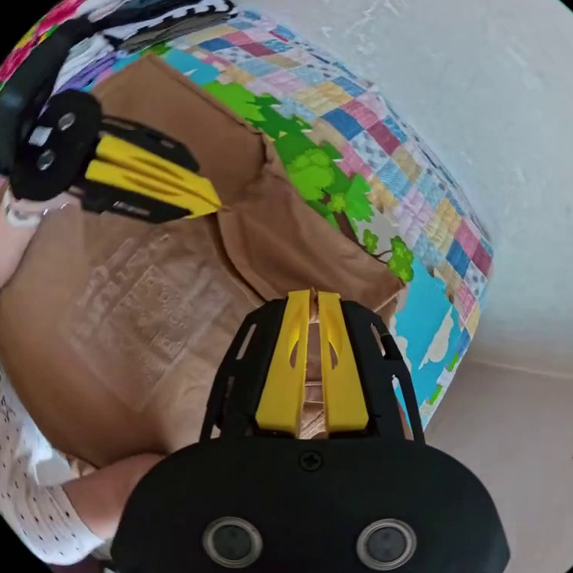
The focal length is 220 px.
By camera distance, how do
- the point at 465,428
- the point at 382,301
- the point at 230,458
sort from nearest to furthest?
the point at 230,458 < the point at 382,301 < the point at 465,428

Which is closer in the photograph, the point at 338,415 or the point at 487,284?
the point at 338,415

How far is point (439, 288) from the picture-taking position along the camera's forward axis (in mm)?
374

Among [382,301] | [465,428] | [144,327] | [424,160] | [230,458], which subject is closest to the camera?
[230,458]

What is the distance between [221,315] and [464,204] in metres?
0.67

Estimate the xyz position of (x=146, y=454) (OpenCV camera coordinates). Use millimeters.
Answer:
(-209, 232, 214)

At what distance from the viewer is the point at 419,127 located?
417mm

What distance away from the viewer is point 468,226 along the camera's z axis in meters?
0.44

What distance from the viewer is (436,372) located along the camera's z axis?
1.131 feet

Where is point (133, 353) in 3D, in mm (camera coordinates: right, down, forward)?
(-202, 83, 236)

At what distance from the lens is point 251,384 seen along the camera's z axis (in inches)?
2.72

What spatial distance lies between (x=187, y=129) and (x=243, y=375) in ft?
1.25

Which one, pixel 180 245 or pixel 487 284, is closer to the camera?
pixel 180 245

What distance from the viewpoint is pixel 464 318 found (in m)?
0.39

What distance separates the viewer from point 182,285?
262 millimetres

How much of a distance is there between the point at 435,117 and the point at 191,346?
0.71 metres

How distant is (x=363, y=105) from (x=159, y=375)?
669 mm

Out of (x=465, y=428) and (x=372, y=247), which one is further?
(x=465, y=428)

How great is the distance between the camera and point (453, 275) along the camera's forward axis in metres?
0.40

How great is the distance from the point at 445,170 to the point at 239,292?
63.1cm

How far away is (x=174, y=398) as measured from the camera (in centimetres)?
24.0

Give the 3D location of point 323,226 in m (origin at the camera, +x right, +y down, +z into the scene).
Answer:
(0.053, -0.088, 0.307)

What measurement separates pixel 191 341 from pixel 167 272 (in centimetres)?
9.3
